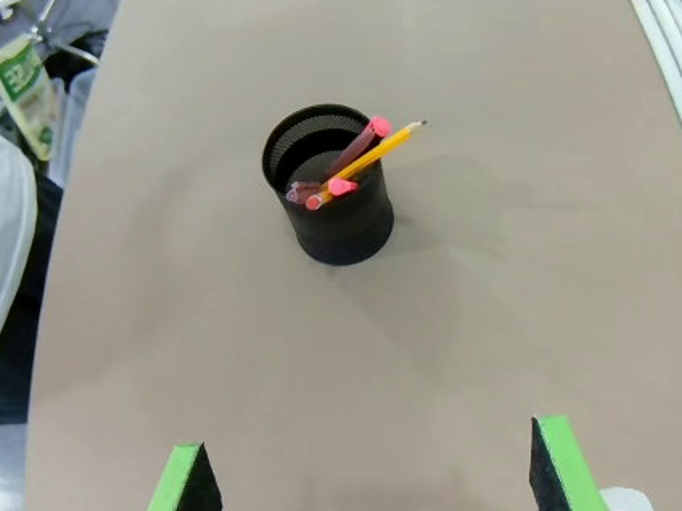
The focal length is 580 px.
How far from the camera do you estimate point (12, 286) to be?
0.617 metres

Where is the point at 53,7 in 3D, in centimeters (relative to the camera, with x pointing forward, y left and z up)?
(195.0, 112.0, 97.7)

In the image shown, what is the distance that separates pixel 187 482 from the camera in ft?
0.402

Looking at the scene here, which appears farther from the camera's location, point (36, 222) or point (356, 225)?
point (36, 222)

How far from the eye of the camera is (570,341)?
407 mm

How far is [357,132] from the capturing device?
0.411 metres

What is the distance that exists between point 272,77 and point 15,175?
358 millimetres

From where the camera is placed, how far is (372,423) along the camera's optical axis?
408mm

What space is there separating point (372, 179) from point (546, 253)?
0.514 ft

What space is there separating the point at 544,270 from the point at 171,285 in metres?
0.307

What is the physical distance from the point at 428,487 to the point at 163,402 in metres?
0.216

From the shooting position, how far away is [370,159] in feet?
1.190

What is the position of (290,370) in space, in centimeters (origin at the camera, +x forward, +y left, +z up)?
(43.5, 3.9, -8.7)

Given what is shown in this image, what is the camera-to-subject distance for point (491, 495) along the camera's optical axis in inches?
14.63

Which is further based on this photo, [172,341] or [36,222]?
[36,222]

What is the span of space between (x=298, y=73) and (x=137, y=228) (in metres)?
0.217

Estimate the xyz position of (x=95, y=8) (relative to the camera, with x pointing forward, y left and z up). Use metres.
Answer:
(2.134, 1.019, 1.031)

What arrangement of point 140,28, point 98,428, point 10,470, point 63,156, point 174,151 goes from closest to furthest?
point 98,428 → point 174,151 → point 140,28 → point 10,470 → point 63,156

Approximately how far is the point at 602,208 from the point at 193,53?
0.443 m

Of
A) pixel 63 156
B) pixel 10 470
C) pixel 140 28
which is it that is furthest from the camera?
pixel 63 156

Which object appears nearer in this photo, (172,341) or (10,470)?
(172,341)

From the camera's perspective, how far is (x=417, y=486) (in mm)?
383

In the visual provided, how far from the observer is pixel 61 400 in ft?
1.494
